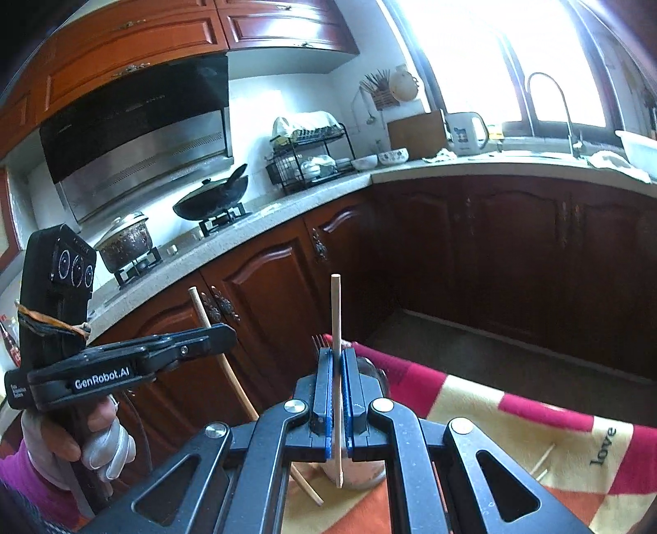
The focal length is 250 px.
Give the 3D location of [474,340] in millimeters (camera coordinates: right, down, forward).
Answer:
(658, 221, 1012)

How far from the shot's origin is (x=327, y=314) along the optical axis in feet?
3.351

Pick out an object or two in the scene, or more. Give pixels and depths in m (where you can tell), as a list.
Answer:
- grey round cup [372,477]: 0.260 m
- thinner-looking chopstick [336,312]

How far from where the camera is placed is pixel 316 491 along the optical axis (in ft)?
0.938

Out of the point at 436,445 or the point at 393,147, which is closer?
the point at 436,445

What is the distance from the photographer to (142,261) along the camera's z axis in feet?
2.374

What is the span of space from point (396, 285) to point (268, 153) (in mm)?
1000

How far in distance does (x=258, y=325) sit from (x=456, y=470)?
0.825 meters

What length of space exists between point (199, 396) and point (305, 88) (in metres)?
1.796

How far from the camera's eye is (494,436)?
248 mm

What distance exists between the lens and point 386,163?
44.71 inches

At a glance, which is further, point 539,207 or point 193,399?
point 193,399

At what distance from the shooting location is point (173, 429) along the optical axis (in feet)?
2.144

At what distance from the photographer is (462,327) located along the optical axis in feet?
3.589

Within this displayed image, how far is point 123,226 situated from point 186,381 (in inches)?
21.25

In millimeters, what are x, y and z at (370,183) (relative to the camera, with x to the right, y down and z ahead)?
(173, -465, 1014)

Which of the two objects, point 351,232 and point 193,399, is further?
point 351,232

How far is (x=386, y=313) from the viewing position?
51.21 inches
